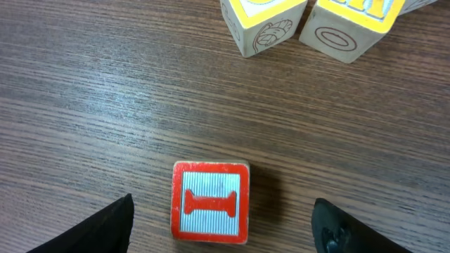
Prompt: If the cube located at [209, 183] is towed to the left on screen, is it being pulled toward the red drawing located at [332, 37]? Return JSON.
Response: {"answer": "no"}

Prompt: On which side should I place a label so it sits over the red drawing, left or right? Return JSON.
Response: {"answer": "right"}

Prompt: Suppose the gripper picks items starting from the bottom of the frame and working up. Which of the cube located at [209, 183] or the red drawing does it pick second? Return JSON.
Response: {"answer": "the red drawing"}

